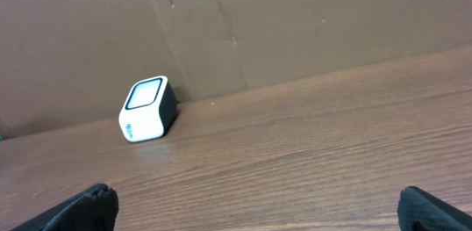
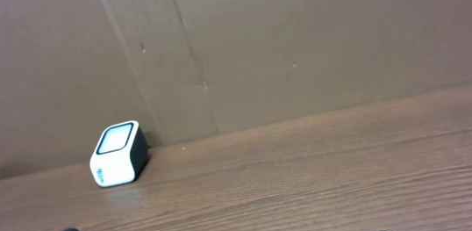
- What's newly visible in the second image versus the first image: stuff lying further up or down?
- up
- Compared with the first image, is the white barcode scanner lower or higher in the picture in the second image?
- lower
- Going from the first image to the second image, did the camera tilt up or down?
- up
